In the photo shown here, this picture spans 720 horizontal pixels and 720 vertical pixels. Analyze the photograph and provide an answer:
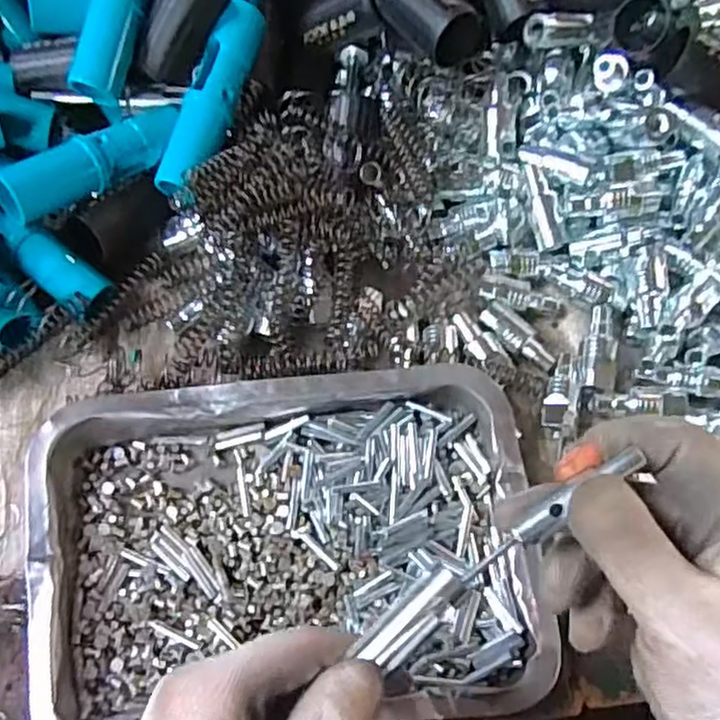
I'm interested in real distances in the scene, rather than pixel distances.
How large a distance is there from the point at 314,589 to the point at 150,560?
8.9 centimetres

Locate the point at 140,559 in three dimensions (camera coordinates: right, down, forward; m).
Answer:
(-0.117, 0.107, 0.345)

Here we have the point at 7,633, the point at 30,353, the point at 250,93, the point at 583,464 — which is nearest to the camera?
the point at 583,464

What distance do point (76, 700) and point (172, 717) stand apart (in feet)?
0.47

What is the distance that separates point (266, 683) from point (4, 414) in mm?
261

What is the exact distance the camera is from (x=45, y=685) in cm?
29.7

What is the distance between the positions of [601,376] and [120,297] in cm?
29.3

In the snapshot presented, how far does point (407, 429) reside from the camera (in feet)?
1.24

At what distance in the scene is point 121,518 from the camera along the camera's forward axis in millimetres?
352

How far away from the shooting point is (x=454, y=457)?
1.255ft

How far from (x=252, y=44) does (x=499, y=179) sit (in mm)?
174

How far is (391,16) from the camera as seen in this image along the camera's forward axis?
1.459 ft

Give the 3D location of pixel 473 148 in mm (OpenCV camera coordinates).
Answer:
(71, -130, 458)

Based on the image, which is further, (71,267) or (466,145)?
(466,145)

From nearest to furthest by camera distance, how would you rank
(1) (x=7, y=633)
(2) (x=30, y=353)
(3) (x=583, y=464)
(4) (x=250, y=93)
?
(3) (x=583, y=464), (1) (x=7, y=633), (2) (x=30, y=353), (4) (x=250, y=93)

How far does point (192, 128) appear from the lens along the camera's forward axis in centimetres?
43.1

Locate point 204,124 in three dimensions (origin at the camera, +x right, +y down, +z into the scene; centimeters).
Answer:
(-9.5, -13.9, 43.3)

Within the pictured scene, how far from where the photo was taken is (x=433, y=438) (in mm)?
378

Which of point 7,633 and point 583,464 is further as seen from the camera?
point 7,633

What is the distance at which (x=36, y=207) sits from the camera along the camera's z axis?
0.40 metres

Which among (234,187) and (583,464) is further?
(234,187)

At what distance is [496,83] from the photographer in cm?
45.8

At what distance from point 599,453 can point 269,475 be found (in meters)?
0.19
